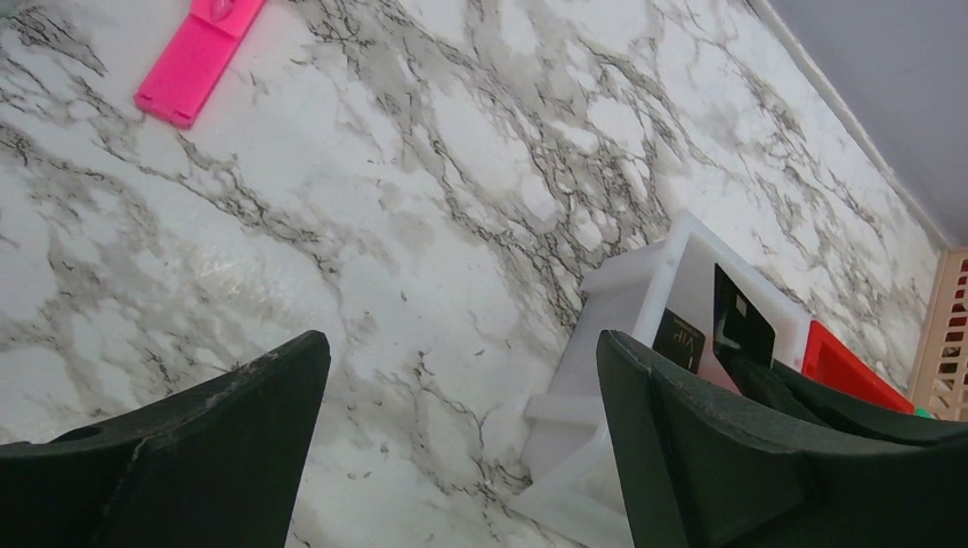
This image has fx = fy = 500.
Which side of the black VIP card at (680, 339) is its near side to the gripper, right or left, as the camera sees it?
left

If the image is split into two equal columns numbered 0 and 1 from the left, which holds the black VIP card at (680, 339), column 0 or column 1?
column 1

